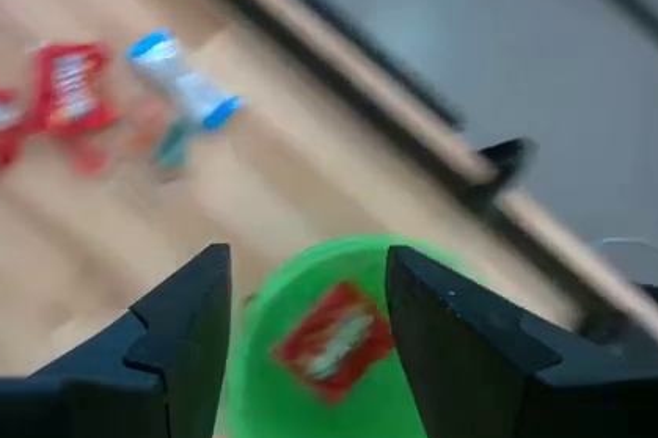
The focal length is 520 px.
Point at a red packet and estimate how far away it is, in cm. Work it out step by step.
Location: (336, 341)
Opposite edges: (301, 380), (376, 306)
Size in the image = sqrt((376 - 301)^2 + (380 - 306)^2) = 105 px
True size: about 8.1 cm
Distance = focal length * true size / size in the image = 520 * 8.1 / 105 = 40.1 cm
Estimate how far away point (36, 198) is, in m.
0.405
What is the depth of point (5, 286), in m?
0.394
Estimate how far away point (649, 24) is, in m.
1.454
